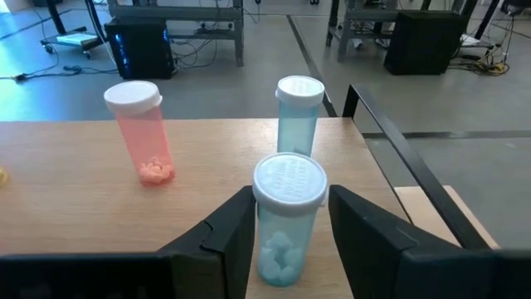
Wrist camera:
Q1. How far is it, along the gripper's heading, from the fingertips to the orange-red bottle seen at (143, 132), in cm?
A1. Along where the gripper points, the separation between its tips and the orange-red bottle seen at (143, 132) is 4.5 centimeters.

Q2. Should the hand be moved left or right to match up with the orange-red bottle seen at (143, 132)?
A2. The lateral correction needed for the orange-red bottle seen at (143, 132) is to the left.

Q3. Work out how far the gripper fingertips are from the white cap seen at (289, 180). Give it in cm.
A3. Straight-line range from the fingertips to the white cap seen at (289, 180): 1.9 centimeters.

